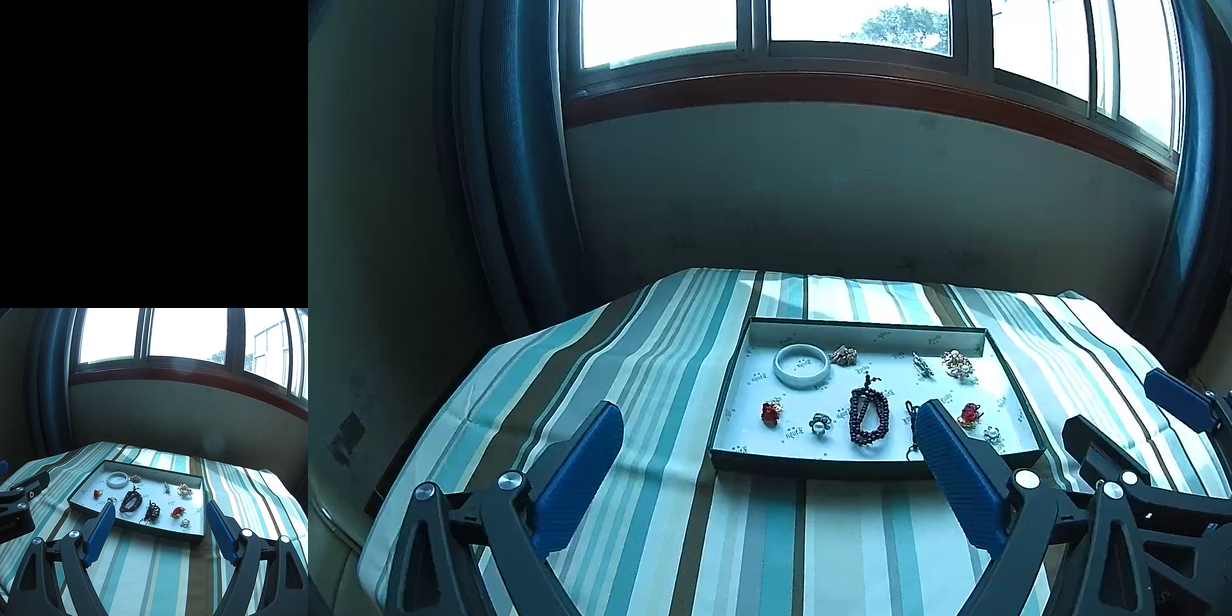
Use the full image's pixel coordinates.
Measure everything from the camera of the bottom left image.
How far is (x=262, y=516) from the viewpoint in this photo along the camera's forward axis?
320 mm

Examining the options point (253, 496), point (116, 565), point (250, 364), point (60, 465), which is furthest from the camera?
point (250, 364)

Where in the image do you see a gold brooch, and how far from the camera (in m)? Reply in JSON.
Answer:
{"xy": [184, 490], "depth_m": 0.401}

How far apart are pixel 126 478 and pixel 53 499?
9.53 inches

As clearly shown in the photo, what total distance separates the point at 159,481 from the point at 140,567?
0.900ft

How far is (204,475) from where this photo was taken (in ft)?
1.728

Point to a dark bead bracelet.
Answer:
(132, 501)

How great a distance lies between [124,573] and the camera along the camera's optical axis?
207 mm

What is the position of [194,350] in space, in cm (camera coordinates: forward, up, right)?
(70.4, 72.0, 24.5)

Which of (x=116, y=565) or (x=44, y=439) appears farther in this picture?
(x=44, y=439)

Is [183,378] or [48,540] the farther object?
[183,378]

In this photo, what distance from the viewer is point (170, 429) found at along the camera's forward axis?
2.792 ft

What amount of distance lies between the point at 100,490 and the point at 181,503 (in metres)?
0.233

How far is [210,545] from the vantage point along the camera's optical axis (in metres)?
0.261

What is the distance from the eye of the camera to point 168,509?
355 millimetres

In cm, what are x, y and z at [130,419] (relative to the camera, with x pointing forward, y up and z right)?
(86.8, 26.2, -14.4)

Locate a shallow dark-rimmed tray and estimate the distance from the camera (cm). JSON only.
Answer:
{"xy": [159, 532], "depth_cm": 27.2}

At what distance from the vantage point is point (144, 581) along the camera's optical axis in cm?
19.5

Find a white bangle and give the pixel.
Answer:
(117, 480)

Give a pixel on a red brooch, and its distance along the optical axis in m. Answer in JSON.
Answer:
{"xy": [98, 493], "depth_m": 0.374}

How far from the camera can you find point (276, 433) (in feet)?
2.247

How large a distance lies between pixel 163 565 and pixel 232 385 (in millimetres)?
856
